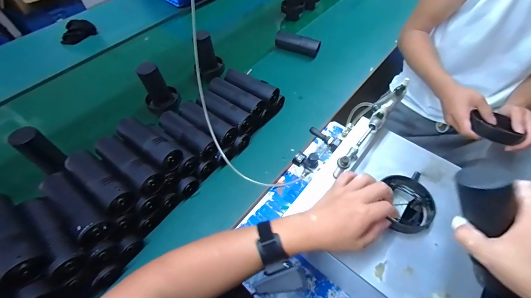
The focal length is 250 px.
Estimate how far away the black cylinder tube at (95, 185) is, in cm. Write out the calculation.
Endpoints: (71, 154), (127, 210)
Real size ~ 15.5 cm
Apparent size = sqrt((127 - 71)**2 + (210 - 154)**2) = 79 px
Depth = focal length * real size / apparent size = 250 * 15.5 / 79 = 49.1 cm
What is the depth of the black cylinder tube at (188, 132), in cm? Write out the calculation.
Endpoints: (160, 116), (214, 153)
Real size ~ 16.3 cm
Apparent size = sqrt((214 - 160)**2 + (153 - 116)**2) = 65 px
Depth = focal length * real size / apparent size = 250 * 16.3 / 65 = 62.7 cm
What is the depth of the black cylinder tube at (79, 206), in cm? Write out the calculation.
Endpoints: (44, 180), (103, 240)
Real size ~ 15.5 cm
Apparent size = sqrt((103 - 44)**2 + (240 - 180)**2) = 84 px
Depth = focal length * real size / apparent size = 250 * 15.5 / 84 = 46.1 cm
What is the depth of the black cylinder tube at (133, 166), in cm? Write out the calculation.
Endpoints: (96, 141), (158, 189)
Real size ~ 16.3 cm
Apparent size = sqrt((158 - 96)**2 + (189 - 141)**2) = 78 px
Depth = focal length * real size / apparent size = 250 * 16.3 / 78 = 52.2 cm
